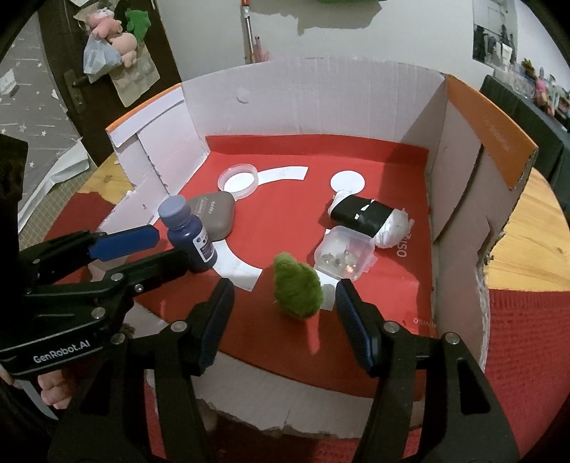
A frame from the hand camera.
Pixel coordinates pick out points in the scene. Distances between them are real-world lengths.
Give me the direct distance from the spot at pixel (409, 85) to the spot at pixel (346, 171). roughly 105 mm
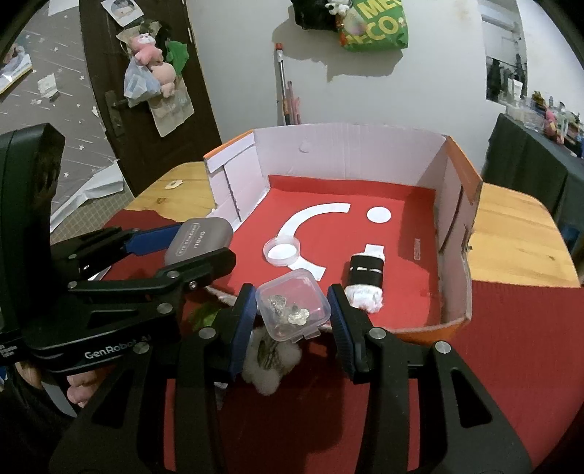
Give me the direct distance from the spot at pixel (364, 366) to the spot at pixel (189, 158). roughly 1550 mm
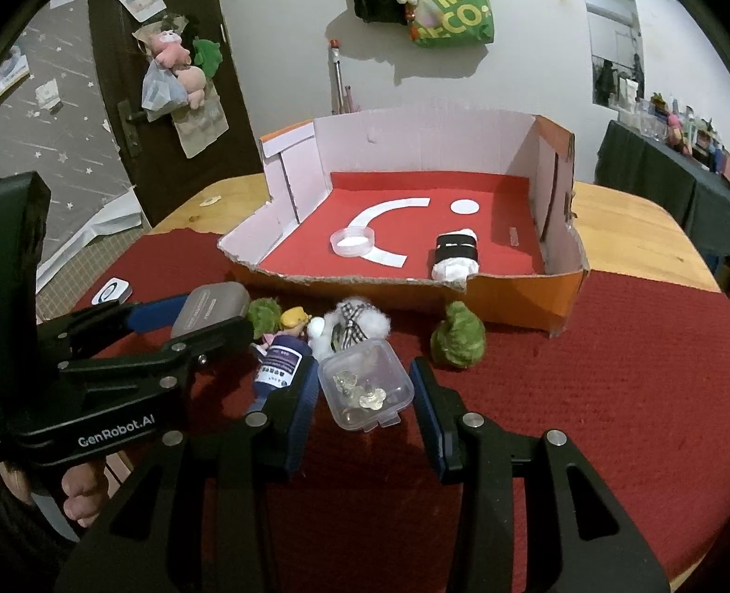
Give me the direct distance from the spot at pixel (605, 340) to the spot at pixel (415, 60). roughly 1273 mm
